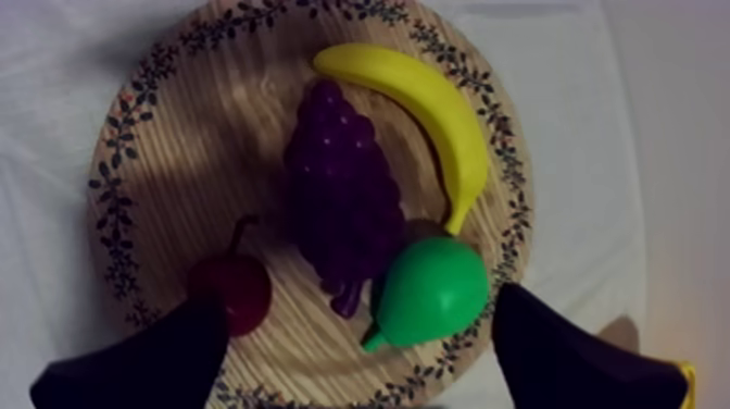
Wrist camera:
the spot at x=444, y=107 → the wooden board at x=201, y=141 length:
14.6 cm
depth at the spot at x=318, y=128:
21.9 cm
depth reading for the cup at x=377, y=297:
cup not found
